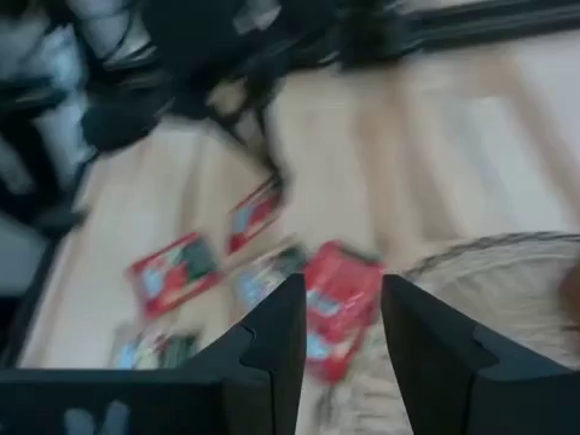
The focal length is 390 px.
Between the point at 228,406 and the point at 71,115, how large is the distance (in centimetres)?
59.8

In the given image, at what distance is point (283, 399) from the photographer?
68mm

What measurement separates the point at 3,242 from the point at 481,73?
1.907 feet

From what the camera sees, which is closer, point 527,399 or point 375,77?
point 527,399

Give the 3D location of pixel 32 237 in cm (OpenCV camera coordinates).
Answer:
(-27.8, 2.1, 43.2)

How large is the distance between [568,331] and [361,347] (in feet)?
0.505

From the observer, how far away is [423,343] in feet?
0.247

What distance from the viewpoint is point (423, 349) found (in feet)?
0.247

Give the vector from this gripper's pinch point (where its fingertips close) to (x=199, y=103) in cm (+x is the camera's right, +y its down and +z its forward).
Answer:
(-7.2, -9.1, 14.1)

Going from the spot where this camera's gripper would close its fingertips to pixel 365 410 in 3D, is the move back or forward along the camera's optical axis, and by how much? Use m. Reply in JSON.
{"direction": "forward", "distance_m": 0.166}

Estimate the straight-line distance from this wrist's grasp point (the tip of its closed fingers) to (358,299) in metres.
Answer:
0.215

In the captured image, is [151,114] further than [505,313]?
No

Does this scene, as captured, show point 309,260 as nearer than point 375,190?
Yes

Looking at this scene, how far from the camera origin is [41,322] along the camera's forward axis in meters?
0.367

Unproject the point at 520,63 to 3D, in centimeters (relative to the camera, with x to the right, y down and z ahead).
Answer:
(28.3, -19.0, 46.8)

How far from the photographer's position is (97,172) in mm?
476

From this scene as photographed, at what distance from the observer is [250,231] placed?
386mm

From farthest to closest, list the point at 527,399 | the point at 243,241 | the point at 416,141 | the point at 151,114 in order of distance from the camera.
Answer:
the point at 416,141
the point at 243,241
the point at 151,114
the point at 527,399

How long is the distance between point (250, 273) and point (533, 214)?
0.261m

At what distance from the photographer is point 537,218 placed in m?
0.341

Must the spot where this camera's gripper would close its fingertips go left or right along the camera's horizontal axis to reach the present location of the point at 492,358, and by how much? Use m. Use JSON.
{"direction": "right", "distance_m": 0.016}

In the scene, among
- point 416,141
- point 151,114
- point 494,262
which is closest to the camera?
point 151,114

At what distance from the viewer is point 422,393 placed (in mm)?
77

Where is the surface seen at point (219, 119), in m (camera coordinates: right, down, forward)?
(-0.046, -0.064, 0.259)

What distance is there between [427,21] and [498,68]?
0.377 feet

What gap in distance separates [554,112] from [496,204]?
0.492 ft

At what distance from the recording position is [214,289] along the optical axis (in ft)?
1.166
